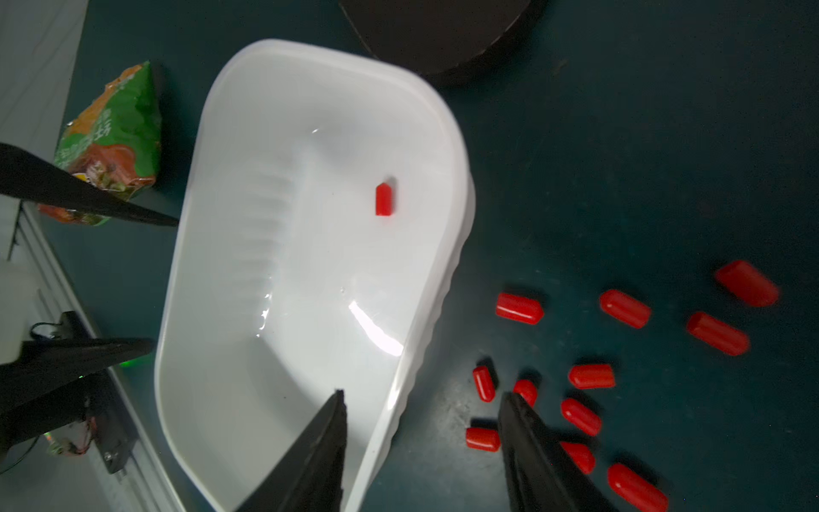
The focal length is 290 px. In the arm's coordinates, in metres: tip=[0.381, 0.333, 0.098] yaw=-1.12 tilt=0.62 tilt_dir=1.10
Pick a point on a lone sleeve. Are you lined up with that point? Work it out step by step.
Lone sleeve: pixel (384, 199)
Where the gripper would land if lowered vertically: (473, 343)
Gap right in the image ≈ -0.056 m
Gap up in the image ≈ 0.084 m
Image right, in the arm's axes = (cos(yaw), sin(yaw)) = (cos(-1.12), sin(-1.12)) = (0.436, -0.900)
Image up, in the arm's axes = (-sin(yaw), cos(yaw)) = (0.900, 0.436)
Move = gap right * image right + gap up * image up = -0.056 * (0.436, -0.900) + 0.084 * (0.900, 0.436) = (0.051, 0.087) m
Goal = tip + move = (0.381, 0.333) + (0.051, 0.087) = (0.432, 0.420) m
Length of the move = sqrt(0.051^2 + 0.087^2) = 0.101 m
Lined up (within 0.02 m)? 0.101 >= 0.02, so no
